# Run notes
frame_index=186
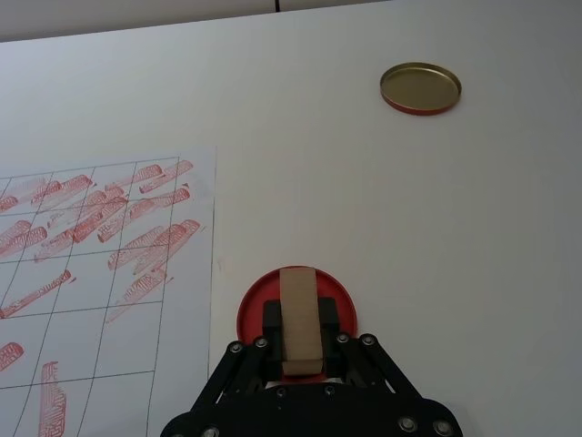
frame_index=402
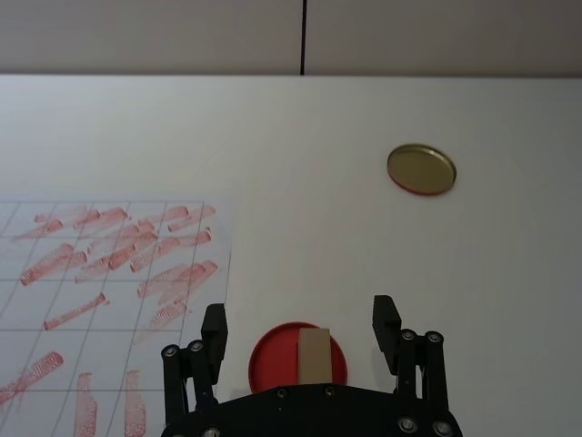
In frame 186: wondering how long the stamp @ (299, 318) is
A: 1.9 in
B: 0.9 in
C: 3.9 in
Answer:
A
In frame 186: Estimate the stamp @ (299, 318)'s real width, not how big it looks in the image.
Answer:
0.7 in
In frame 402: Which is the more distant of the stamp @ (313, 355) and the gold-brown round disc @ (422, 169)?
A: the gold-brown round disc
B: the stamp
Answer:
A
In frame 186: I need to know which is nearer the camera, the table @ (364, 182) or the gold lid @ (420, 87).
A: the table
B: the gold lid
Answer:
A
